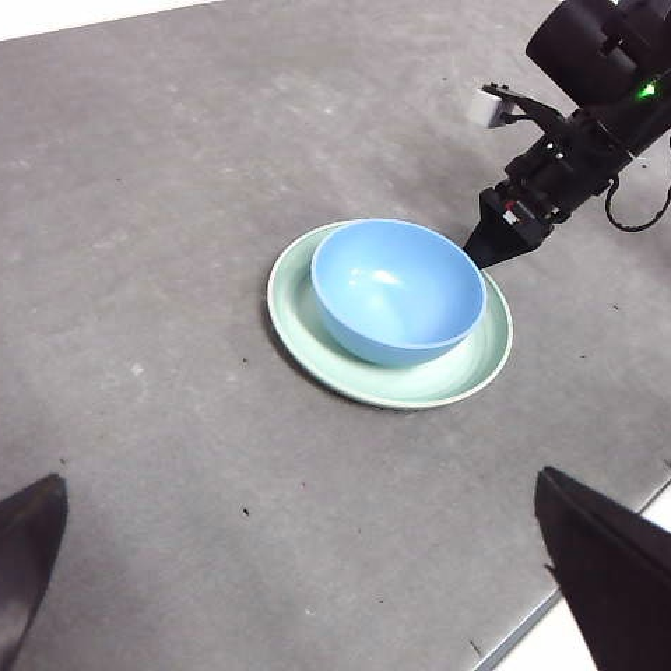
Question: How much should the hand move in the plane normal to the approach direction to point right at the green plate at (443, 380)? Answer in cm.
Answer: right by 10.8 centimeters / down by 13.6 centimeters

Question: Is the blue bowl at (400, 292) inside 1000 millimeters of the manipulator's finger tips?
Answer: yes

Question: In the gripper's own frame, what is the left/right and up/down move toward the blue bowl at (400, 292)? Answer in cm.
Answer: right by 8.1 centimeters / down by 8.3 centimeters

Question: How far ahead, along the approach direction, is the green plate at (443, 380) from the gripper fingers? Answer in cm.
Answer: about 34.8 centimeters

